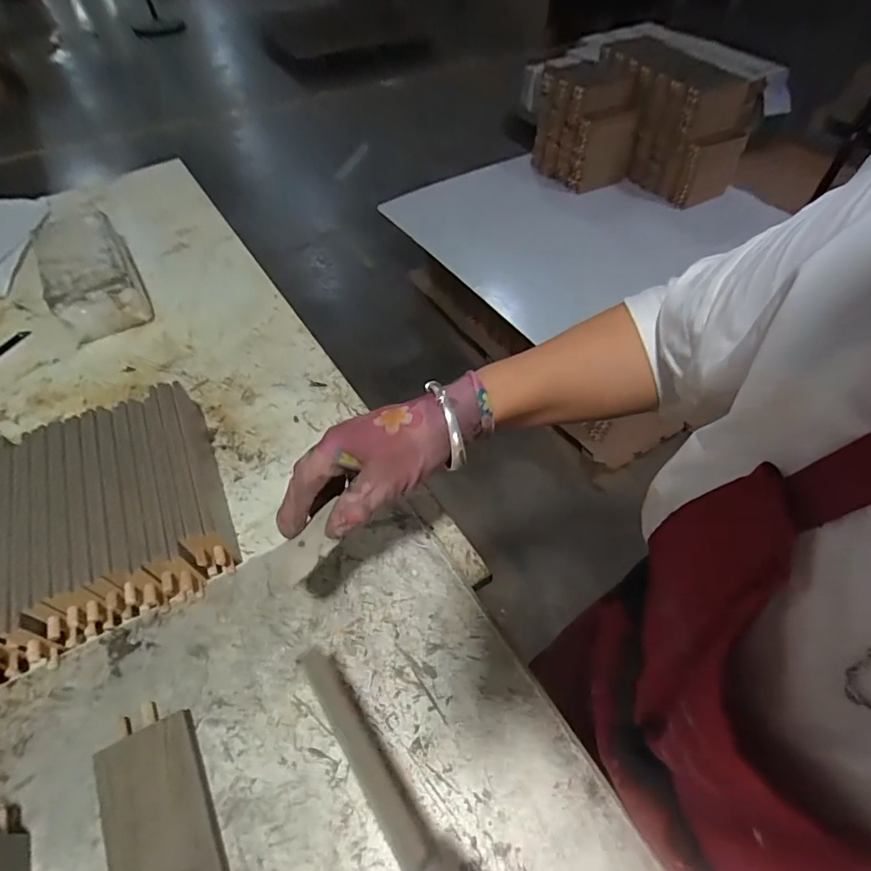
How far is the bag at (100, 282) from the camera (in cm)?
68.8
